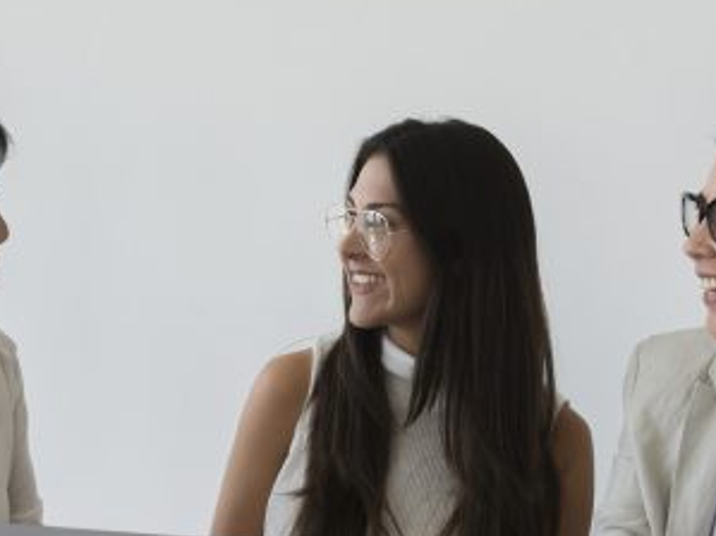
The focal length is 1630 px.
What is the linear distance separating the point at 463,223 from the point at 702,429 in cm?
47

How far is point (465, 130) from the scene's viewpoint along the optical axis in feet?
7.64

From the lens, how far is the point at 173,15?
130 inches

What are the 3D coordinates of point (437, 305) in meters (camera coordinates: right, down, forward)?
(0.11, 0.05, 2.29)

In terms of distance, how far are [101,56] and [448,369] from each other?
1356 mm

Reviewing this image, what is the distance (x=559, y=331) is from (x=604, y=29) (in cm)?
58

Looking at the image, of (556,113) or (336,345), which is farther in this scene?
(556,113)

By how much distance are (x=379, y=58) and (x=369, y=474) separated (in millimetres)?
1149

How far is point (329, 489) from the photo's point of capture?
7.55 feet

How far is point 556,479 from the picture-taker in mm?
2296

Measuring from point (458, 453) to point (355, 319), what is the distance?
0.78 ft

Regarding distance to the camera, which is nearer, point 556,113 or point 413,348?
point 413,348

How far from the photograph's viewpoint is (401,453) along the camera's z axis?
2325mm

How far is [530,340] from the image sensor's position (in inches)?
91.0

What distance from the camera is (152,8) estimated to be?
3.30 metres

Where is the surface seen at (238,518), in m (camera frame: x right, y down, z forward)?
(-0.17, 0.36, 2.38)

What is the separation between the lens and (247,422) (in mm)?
2379

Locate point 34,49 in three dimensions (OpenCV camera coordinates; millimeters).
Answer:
(-667, -452, 3370)

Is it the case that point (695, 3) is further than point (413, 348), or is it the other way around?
point (695, 3)

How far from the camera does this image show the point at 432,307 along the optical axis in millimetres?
2289

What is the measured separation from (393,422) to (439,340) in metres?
0.14
